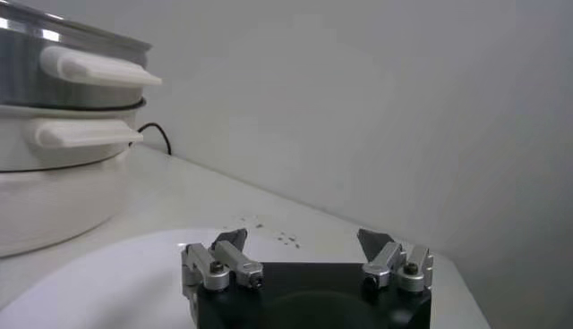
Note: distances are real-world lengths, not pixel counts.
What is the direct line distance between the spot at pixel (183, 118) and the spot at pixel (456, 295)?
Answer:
Roughly 59.3 cm.
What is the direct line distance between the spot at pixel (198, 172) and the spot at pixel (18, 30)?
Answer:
Roughly 40.3 cm.
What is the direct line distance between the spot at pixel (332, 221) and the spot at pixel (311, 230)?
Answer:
Roughly 7.2 cm.
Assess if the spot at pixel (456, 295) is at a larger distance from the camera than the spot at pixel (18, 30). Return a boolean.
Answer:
true
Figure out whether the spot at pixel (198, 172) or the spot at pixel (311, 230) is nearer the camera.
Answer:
The spot at pixel (311, 230), I think.
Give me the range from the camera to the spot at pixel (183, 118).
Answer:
About 63.8 cm from the camera.
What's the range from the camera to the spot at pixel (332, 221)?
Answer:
The spot at pixel (332, 221) sits about 56.1 cm away.
